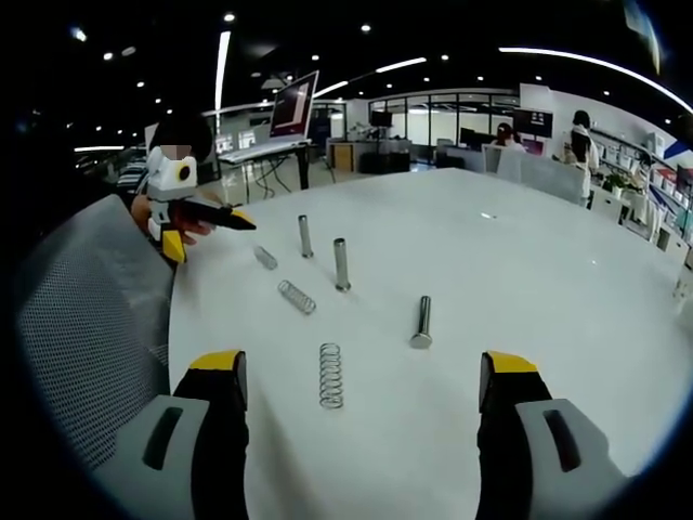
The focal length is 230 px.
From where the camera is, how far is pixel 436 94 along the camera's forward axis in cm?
436.7

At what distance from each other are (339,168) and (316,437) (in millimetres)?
5349

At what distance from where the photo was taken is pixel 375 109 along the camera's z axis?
5.22 metres

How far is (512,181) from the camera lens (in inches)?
35.76

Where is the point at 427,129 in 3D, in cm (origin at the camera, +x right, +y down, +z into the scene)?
(177.4, -315.5, 484.8)

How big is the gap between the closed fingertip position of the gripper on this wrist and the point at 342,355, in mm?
54

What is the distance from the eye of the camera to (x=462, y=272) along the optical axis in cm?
26.7

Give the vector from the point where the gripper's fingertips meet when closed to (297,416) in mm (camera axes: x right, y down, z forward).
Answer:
(-44, 47, 1)

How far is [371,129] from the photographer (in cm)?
504.2

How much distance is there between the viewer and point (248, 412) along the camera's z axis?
0.12 m

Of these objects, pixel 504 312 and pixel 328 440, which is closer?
pixel 328 440

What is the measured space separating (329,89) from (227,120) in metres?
2.77

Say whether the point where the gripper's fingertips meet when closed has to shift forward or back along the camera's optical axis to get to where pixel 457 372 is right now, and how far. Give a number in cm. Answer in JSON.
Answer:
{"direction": "forward", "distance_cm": 2.4}

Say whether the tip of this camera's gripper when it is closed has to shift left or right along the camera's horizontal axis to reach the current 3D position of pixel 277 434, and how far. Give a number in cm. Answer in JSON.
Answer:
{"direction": "left", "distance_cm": 5.5}

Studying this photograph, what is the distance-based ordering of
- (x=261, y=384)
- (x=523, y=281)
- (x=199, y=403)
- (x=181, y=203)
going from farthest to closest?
(x=181, y=203) > (x=523, y=281) > (x=261, y=384) > (x=199, y=403)

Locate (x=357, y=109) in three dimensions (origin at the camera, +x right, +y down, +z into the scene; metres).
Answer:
(0.073, -3.948, 5.256)

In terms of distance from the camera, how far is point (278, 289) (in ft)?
0.84

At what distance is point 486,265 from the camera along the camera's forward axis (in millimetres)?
276

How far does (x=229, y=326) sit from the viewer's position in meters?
0.20

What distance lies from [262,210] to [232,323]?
0.40 m

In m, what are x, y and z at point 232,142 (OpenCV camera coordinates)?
(-3.051, -2.856, 4.604)

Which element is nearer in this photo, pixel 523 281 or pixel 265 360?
pixel 265 360

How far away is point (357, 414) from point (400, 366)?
0.05m

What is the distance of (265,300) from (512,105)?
571.1cm

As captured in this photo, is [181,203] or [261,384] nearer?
[261,384]

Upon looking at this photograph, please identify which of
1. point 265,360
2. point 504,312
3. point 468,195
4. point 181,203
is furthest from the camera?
point 468,195

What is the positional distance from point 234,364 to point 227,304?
0.570ft
